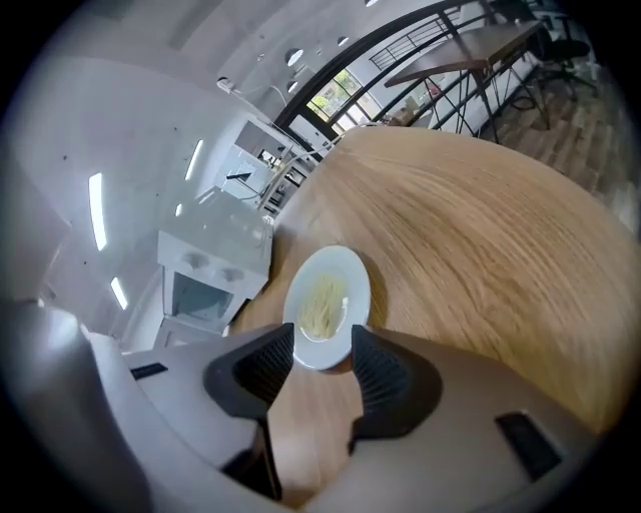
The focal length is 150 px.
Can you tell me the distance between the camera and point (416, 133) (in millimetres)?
182

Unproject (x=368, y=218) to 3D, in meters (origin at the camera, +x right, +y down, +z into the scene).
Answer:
(0.060, -0.046, 0.191)

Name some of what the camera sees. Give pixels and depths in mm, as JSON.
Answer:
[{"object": "plate", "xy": [327, 307], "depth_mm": 173}]

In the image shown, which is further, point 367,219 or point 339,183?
point 339,183

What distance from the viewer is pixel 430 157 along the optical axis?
5.82 inches

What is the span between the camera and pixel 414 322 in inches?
4.06

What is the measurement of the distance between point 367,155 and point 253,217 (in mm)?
364

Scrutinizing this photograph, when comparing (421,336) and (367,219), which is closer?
(421,336)

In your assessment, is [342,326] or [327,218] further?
[327,218]

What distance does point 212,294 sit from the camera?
0.560 m

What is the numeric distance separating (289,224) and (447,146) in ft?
1.251

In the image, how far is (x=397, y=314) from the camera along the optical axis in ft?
0.383

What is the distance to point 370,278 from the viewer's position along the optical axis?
0.501 ft

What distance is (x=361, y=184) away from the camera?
235 millimetres

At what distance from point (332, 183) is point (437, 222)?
9.99 inches

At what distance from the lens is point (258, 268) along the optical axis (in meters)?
0.321

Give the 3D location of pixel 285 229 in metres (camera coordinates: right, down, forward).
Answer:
(-0.104, -0.070, 0.425)

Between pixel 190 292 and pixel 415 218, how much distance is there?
739 mm
